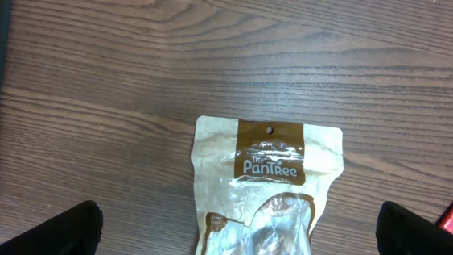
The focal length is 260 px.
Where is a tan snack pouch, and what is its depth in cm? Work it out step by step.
Pixel: (269, 163)
Edges: (195, 192), (327, 192)
Apparent size = 327 - 195 = 132 px
Actual size: about 13.9 cm
Distance from the camera = focal length * actual size / apparent size = 260 * 13.9 / 132 = 27.4 cm
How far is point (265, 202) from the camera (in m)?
0.256
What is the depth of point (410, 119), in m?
0.281
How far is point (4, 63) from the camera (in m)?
0.268
